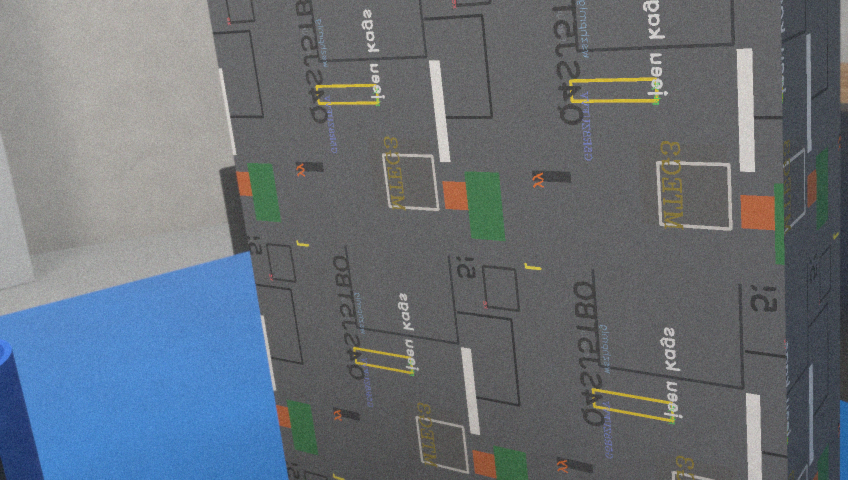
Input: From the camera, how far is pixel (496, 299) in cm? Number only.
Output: 30.5
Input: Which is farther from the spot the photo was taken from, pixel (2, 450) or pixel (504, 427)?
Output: pixel (2, 450)
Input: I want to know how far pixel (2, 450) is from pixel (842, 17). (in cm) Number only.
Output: 424.4
